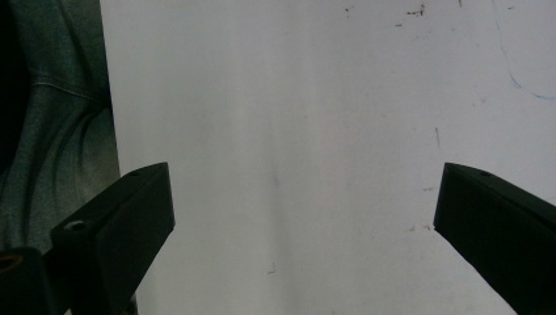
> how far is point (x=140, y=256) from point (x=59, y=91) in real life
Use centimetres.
Around 31.8 cm.
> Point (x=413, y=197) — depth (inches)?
I'd say 8.2 in.
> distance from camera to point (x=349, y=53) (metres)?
Roughly 0.213 m.
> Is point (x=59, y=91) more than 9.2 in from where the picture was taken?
yes
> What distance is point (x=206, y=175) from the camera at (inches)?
The camera is 8.1 in from point (x=206, y=175).
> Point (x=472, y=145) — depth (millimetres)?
Somewhere near 210 mm.
